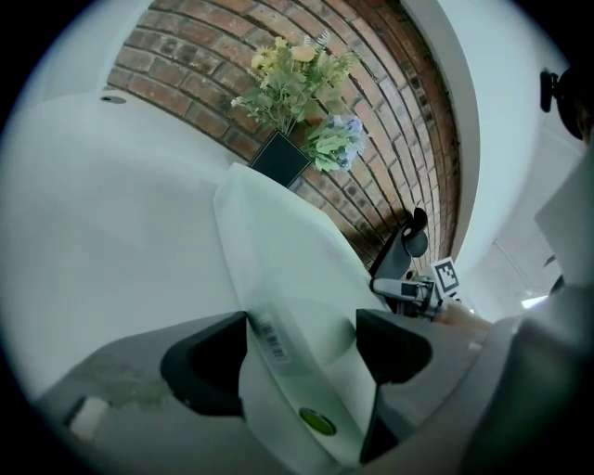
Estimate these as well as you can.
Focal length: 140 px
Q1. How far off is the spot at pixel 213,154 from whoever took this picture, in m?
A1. 0.241 m

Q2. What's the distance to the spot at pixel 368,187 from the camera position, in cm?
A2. 45.8 cm

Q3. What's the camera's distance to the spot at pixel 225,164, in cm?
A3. 25.5 cm

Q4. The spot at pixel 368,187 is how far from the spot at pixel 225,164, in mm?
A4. 450 mm

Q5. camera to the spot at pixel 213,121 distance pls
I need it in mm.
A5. 245 mm

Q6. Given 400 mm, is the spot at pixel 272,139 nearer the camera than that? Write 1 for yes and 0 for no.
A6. 1

